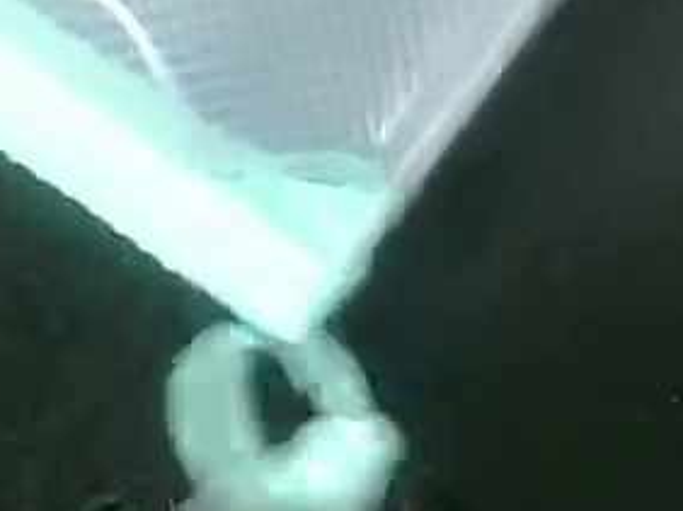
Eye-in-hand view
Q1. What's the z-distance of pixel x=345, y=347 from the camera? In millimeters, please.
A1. around 142 mm

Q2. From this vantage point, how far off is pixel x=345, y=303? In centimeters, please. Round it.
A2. around 14 cm

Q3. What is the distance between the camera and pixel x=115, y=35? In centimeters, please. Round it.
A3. around 13 cm

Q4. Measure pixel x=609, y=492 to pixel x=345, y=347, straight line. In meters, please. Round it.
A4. around 0.04 m

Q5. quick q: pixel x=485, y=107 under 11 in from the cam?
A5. yes

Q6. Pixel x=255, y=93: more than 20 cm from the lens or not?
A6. no

